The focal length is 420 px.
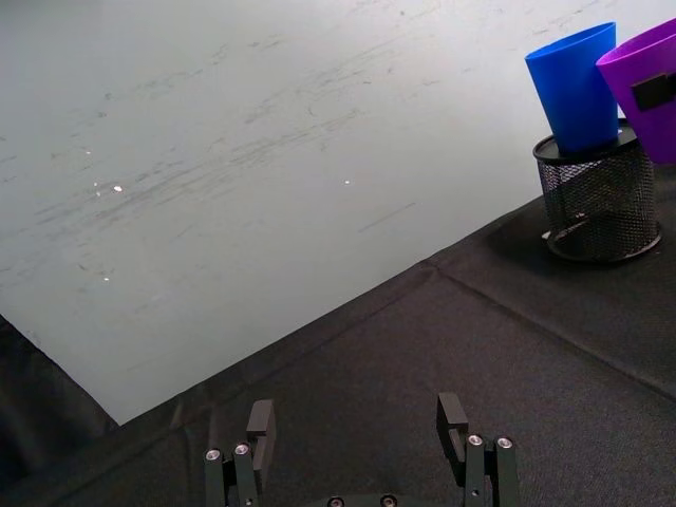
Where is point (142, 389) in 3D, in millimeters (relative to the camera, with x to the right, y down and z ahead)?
(-334, 240, 698)

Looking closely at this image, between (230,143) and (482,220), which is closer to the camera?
(230,143)

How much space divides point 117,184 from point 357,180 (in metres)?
0.367

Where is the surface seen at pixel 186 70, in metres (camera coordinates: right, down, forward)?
(-0.215, -0.248, 0.579)

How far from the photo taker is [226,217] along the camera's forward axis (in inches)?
25.84

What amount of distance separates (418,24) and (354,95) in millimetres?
152

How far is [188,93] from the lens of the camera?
588 mm

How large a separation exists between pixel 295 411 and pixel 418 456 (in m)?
0.114

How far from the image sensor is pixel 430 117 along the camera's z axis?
0.711m

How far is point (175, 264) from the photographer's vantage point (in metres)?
0.654

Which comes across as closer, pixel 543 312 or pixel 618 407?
pixel 618 407

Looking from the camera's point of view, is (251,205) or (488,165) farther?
(488,165)

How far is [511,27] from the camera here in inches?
27.74

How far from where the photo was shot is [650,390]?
24.1 cm

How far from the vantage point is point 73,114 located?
1.820ft

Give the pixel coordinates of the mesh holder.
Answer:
[597, 202]

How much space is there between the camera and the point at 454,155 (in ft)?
2.454

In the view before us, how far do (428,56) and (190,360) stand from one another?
64.5 centimetres
